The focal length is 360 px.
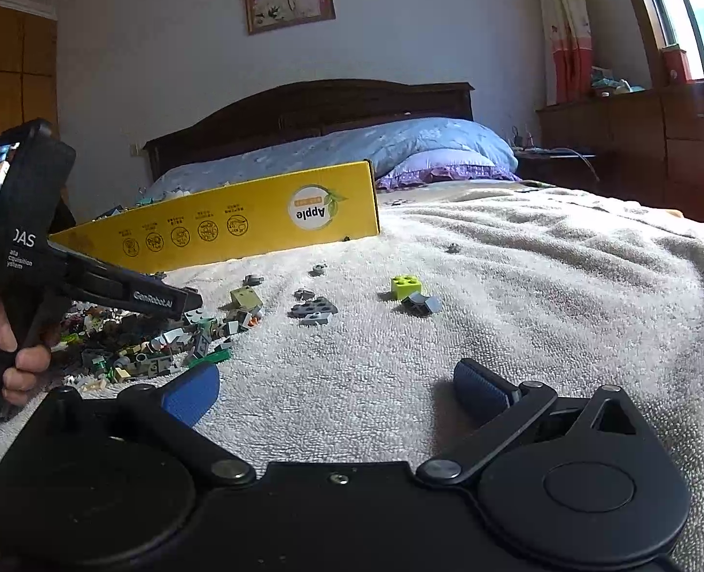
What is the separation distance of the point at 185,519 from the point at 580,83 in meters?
2.35

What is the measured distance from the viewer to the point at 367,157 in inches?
55.69

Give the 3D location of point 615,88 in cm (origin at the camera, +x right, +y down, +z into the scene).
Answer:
(139.1, -100.7, 129.1)

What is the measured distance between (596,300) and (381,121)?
6.820 feet

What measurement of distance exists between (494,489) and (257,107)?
7.624 feet

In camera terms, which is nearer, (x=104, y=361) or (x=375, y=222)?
(x=104, y=361)

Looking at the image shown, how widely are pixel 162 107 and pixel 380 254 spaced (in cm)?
244.2

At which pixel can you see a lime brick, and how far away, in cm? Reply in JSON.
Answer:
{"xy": [407, 286], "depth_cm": 22.6}

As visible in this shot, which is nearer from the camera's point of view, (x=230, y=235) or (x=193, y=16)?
(x=230, y=235)

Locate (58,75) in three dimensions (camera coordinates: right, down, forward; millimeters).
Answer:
(-2444, -1757, 1870)

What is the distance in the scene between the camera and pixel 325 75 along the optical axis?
1.96 m

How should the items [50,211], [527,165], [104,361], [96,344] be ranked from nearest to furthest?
[50,211]
[104,361]
[96,344]
[527,165]

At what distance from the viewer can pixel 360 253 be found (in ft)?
1.17

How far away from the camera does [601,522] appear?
0.04 meters

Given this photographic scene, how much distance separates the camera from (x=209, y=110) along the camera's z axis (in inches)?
79.93

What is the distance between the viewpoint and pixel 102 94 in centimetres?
195.9

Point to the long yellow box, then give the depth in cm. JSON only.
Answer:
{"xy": [224, 228], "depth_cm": 43.6}

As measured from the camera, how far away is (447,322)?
0.623ft

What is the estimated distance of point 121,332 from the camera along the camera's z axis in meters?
0.22
